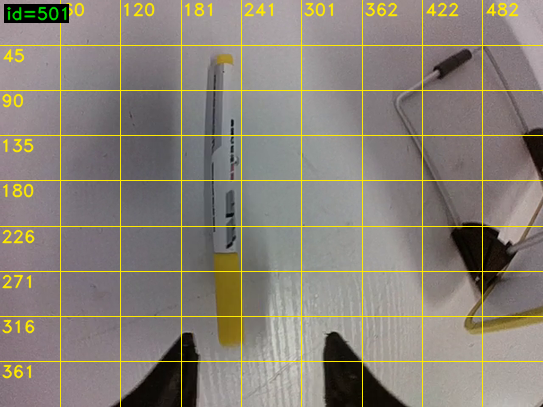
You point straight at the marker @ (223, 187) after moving 0.8 inches left and 1.1 inches up.
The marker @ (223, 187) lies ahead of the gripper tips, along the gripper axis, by 2.9 inches.
